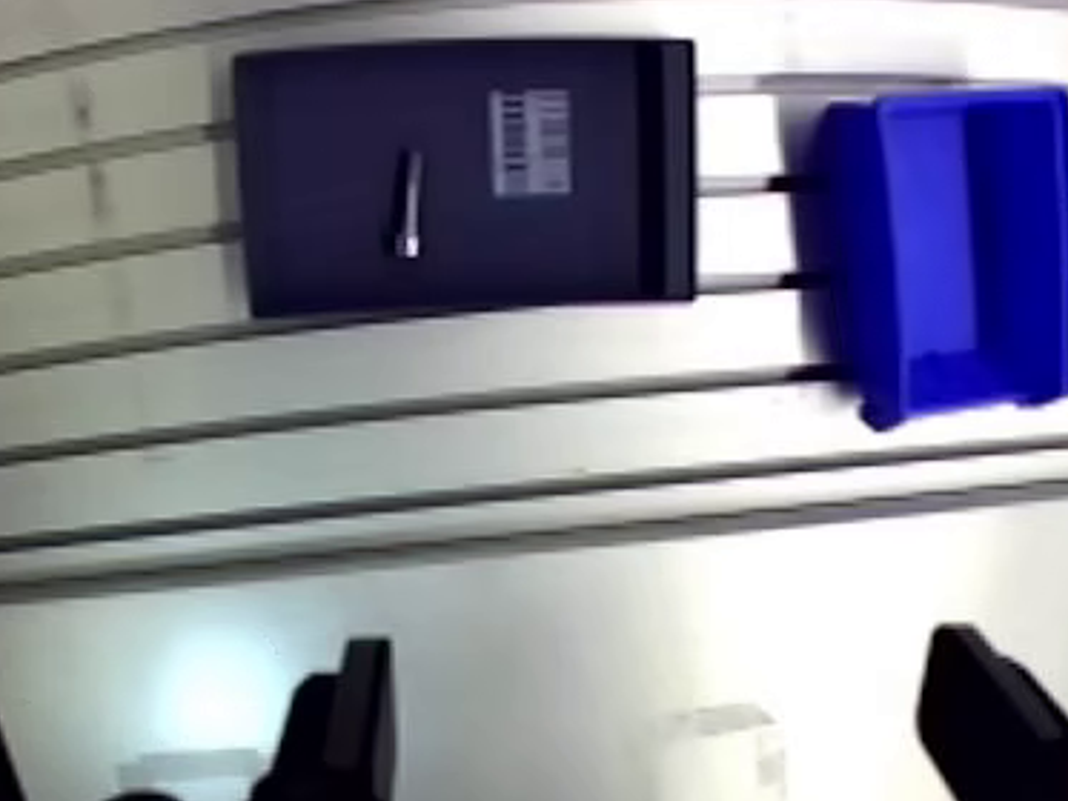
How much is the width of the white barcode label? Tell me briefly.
Approximately 3.6 centimeters.

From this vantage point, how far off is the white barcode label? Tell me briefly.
Close to 49.0 centimeters.

